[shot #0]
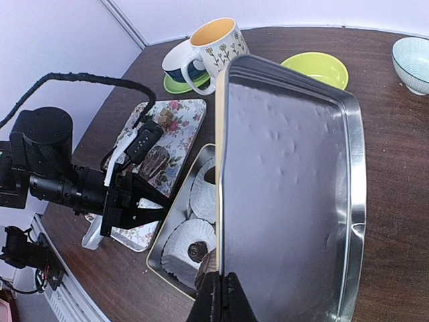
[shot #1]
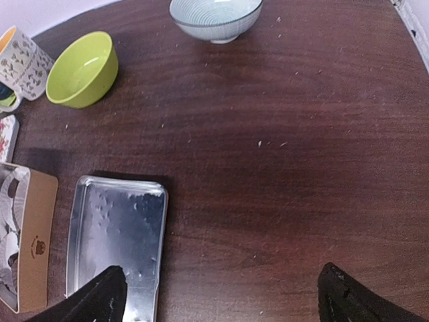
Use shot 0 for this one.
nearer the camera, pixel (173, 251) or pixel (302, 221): pixel (302, 221)
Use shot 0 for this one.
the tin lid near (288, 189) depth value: 10.5 cm
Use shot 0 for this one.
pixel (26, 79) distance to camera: 47.1 cm
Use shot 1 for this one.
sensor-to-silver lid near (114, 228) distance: 21.8 cm
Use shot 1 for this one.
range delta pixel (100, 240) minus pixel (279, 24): -4.5 cm
